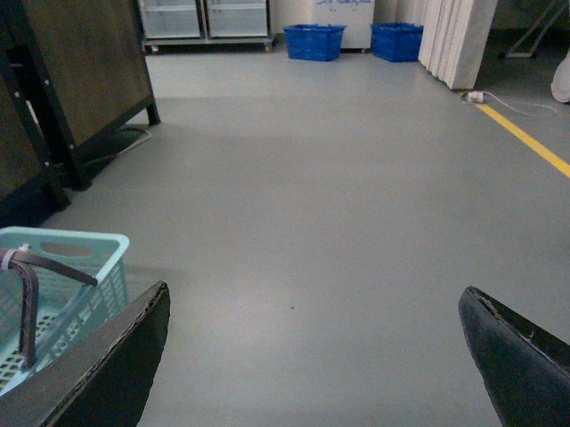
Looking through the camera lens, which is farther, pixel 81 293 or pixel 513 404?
pixel 81 293

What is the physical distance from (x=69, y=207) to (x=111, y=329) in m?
1.269

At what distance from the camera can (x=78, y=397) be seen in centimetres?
6.3

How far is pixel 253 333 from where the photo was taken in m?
0.733

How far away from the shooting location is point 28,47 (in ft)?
3.273

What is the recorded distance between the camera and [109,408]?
7.1 cm

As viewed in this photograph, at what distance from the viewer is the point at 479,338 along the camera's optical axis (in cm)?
9.1

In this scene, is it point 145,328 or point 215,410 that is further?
point 215,410

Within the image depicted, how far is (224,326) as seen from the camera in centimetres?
74.9

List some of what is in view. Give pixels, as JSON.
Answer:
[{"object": "thin white cable", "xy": [500, 100]}, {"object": "glass-fronted display case", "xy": [206, 19]}]

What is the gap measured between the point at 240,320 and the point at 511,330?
724 mm

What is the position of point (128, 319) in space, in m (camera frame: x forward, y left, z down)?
(0.080, 0.035, 0.023)

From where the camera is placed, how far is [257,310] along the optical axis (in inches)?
30.76

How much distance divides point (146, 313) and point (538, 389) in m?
0.087

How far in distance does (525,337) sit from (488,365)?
16 mm

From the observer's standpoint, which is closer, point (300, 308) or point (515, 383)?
point (515, 383)

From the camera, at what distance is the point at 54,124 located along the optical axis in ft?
3.677

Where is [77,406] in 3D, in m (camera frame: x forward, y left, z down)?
(0.062, 0.037, 0.034)
